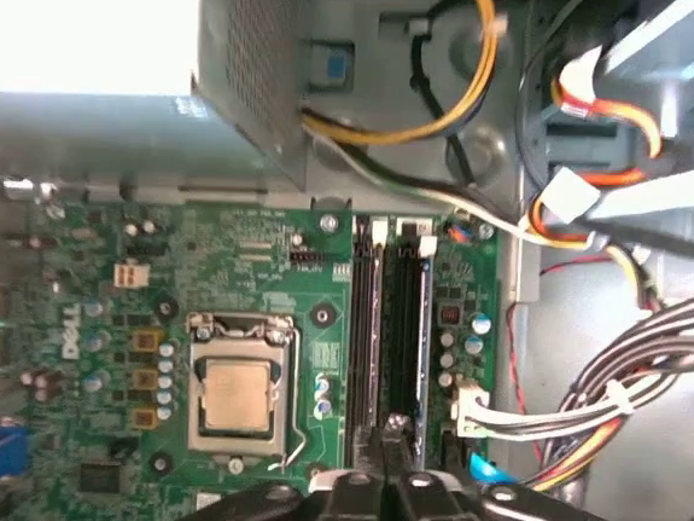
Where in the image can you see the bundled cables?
(593,411)

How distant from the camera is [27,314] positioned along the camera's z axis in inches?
9.11

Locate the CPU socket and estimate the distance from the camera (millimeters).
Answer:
(237, 392), 222 millimeters

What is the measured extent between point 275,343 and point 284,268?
0.035 m

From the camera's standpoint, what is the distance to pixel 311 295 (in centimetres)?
22.6

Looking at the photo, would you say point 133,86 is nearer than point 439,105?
Yes

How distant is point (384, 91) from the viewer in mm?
234

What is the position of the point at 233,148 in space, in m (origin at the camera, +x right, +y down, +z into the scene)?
(-0.032, -0.031, 0.134)

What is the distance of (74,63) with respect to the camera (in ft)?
0.277

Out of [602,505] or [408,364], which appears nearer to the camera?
[408,364]

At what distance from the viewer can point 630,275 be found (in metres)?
0.188

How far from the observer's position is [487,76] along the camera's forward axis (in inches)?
6.52

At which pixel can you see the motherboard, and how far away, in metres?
[255, 266], 0.227 metres

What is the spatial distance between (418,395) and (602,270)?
0.114 meters

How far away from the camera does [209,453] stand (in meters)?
0.227

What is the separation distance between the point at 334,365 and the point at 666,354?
5.24 inches

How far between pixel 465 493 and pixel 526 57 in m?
0.202

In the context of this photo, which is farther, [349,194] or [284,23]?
[349,194]

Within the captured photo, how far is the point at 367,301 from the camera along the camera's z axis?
220 mm

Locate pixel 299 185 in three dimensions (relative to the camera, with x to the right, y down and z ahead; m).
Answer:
(-0.021, -0.034, 0.218)
